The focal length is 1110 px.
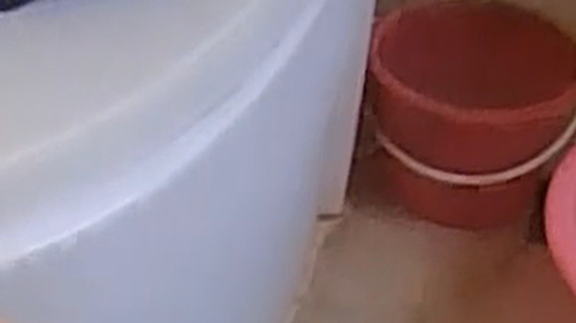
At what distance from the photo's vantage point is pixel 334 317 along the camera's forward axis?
103.0cm

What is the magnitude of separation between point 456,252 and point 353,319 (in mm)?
131

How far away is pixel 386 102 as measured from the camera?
1.031 m

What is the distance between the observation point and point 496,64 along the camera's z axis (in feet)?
3.355

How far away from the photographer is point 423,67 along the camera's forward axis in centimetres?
102.3

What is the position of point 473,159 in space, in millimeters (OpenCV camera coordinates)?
(175, -3, 1042)

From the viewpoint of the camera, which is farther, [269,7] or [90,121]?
[269,7]

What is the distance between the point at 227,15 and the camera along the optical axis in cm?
57.5

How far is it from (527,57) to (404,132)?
134mm

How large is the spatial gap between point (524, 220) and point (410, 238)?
117 mm

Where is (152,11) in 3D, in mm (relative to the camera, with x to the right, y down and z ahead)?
(-67, -74, 573)

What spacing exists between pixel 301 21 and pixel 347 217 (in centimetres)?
51.5

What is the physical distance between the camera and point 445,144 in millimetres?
1038

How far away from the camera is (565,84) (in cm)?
99.8

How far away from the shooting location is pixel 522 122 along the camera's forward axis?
3.291ft

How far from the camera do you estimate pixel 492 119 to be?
101.0 centimetres

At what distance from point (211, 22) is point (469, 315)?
52.9 cm

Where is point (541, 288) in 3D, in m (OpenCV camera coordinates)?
(0.235, 0.118, 1.013)

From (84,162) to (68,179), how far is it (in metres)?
0.011

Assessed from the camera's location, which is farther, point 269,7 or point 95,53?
point 269,7
